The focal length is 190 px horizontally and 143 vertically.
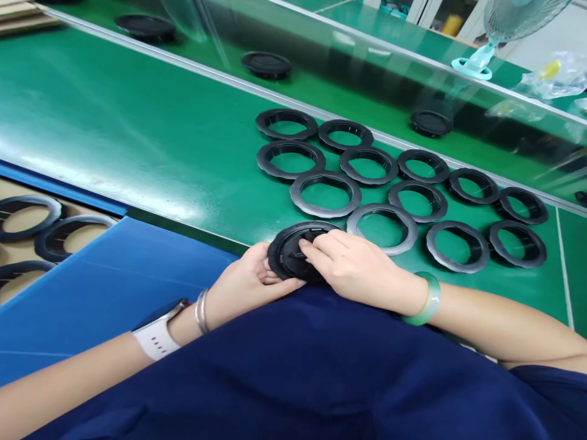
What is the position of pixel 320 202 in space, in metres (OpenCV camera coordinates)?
(0.048, -0.041, 0.341)

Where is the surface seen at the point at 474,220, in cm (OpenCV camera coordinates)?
(37.0, 0.3, 31.0)

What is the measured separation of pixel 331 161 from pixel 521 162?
185.1 cm

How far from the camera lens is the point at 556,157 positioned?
96.9cm

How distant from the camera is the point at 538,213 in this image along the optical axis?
0.928 feet

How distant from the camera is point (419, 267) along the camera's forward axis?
10.97 inches

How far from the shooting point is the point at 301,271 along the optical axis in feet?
0.884

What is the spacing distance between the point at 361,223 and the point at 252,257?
0.179 metres

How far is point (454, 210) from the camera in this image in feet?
1.062

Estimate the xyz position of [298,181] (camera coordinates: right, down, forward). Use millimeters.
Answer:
(10, -87, 332)

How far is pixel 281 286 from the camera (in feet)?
0.815

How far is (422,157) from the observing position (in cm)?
35.8

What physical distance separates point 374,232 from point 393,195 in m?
0.101

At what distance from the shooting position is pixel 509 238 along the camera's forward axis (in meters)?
0.280

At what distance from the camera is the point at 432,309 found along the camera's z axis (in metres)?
0.173

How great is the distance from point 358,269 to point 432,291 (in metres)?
0.093

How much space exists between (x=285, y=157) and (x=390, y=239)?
0.285 metres
